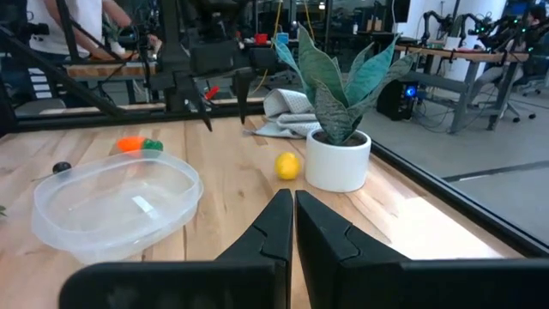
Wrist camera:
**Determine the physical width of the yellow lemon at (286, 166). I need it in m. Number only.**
0.04

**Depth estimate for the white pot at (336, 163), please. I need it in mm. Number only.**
408

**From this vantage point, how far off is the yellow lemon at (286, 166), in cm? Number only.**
44

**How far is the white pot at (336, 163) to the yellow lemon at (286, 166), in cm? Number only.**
8

